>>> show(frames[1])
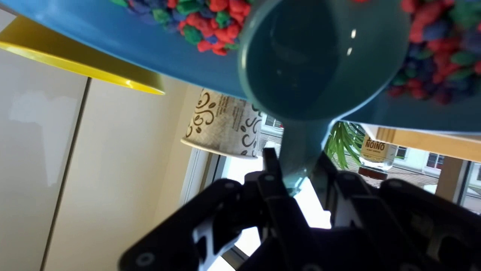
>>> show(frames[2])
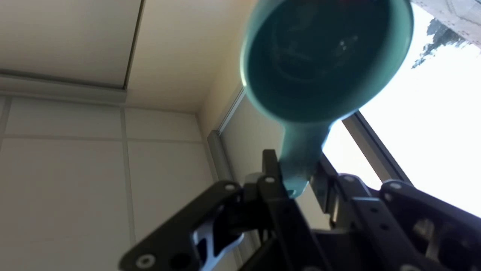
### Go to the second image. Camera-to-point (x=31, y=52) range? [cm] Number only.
125.7

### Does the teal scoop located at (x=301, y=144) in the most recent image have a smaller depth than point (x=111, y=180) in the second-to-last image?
Yes

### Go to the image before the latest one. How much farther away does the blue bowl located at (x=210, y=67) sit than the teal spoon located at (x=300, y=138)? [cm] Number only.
3.0

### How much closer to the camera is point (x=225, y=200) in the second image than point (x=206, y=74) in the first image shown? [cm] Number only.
5.9

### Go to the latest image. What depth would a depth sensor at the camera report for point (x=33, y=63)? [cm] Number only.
129.9

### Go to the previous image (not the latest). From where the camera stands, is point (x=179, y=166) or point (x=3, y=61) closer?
point (x=3, y=61)

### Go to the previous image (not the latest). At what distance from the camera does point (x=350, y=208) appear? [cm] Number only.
10.1

